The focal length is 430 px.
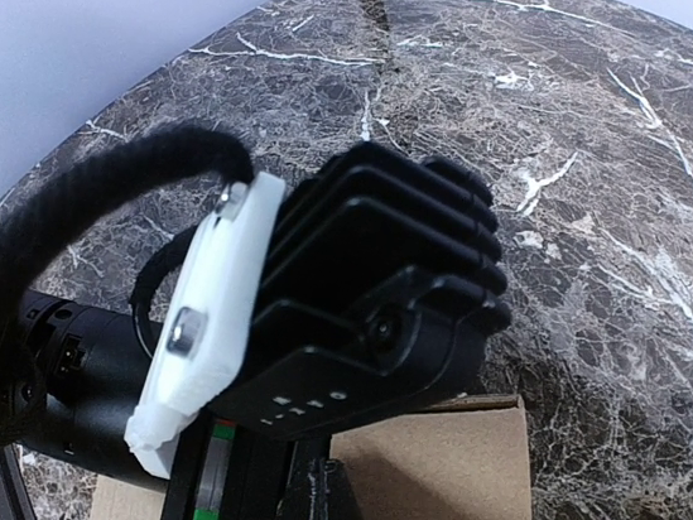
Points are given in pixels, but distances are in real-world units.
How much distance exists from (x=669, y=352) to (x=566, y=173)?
128 millimetres

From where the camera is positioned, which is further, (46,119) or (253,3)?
(253,3)

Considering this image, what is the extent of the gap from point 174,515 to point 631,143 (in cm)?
32.4

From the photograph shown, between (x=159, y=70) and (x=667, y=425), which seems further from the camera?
(x=159, y=70)

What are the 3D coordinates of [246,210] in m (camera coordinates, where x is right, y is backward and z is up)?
(-0.015, -0.063, 0.007)

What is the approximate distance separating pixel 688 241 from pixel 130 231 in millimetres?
383

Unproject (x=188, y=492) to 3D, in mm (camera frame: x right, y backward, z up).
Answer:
(-36, -86, -55)

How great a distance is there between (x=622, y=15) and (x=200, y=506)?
529 mm

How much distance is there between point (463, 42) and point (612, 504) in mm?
375

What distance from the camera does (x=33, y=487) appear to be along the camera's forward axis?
0.195 m

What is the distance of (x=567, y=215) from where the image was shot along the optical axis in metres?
0.230

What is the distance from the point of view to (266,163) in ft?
1.023

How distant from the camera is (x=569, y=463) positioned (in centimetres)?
15.8

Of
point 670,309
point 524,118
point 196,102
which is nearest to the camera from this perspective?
point 670,309

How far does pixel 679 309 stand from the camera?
0.595 ft

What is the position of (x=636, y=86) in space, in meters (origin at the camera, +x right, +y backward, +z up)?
(0.240, -0.281, 0.140)

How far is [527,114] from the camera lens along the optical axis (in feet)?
0.935

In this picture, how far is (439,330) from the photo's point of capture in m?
0.046

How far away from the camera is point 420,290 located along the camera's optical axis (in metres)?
0.045

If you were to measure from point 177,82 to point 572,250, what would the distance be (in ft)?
1.429

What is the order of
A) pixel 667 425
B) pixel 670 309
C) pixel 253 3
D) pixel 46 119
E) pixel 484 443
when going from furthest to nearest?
pixel 253 3, pixel 46 119, pixel 670 309, pixel 667 425, pixel 484 443

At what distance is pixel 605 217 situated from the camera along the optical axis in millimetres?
223

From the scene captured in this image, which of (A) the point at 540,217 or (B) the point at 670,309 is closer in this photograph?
(B) the point at 670,309
